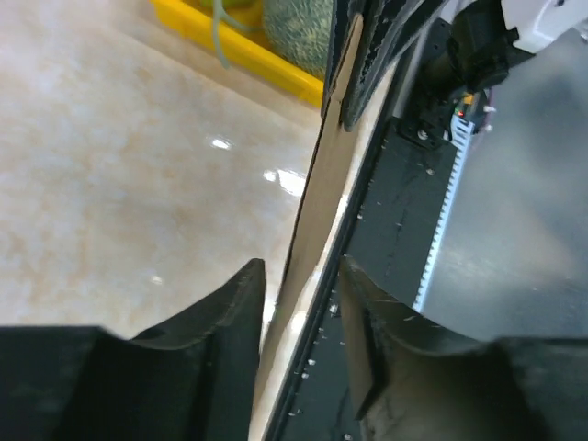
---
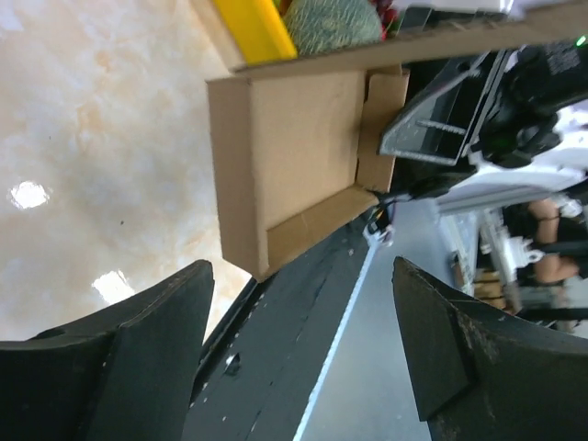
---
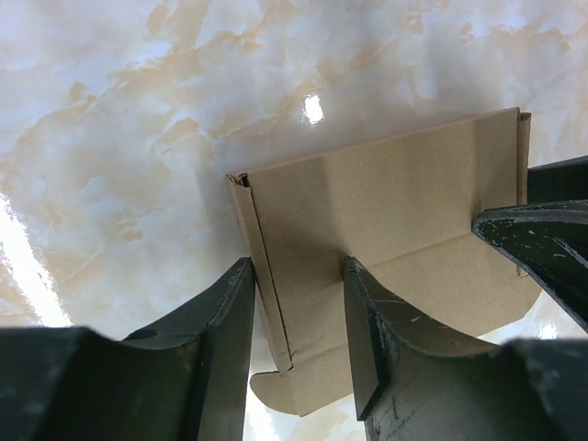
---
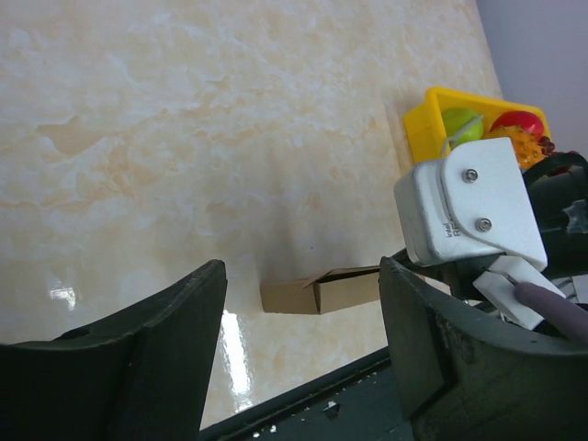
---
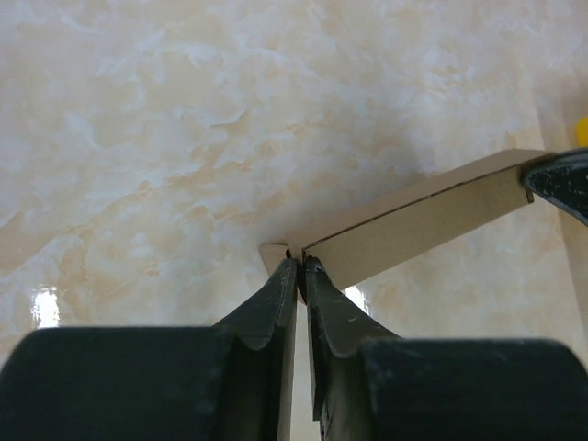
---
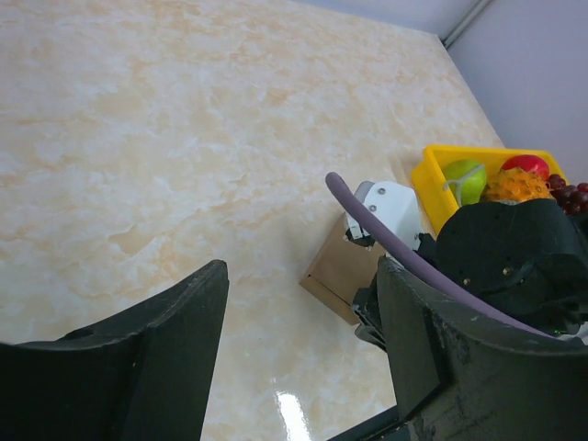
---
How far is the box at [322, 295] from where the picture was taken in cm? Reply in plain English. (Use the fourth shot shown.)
27 cm.
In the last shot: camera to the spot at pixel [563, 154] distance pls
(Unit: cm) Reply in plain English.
75 cm.
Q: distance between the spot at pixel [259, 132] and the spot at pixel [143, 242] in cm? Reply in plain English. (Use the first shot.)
Looks like 18 cm.
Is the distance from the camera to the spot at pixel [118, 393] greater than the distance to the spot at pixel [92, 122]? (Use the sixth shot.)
nope
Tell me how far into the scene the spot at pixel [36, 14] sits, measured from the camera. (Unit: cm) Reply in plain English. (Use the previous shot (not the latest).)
22 cm, roughly.
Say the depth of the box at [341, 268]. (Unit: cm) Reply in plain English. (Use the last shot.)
The camera is 43 cm from the box at [341, 268].
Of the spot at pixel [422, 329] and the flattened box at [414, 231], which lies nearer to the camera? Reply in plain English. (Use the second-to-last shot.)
Looks like the flattened box at [414, 231].
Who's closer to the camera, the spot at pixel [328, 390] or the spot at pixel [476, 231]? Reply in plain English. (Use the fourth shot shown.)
The closer one is the spot at pixel [476, 231].
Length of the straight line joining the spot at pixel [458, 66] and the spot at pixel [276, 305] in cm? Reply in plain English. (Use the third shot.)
14 cm
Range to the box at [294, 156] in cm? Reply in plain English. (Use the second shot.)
It's about 19 cm away.
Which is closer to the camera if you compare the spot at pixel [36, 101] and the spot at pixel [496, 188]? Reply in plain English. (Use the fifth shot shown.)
It's the spot at pixel [496, 188].
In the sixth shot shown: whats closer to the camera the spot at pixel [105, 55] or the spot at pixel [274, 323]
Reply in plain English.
It's the spot at pixel [274, 323].
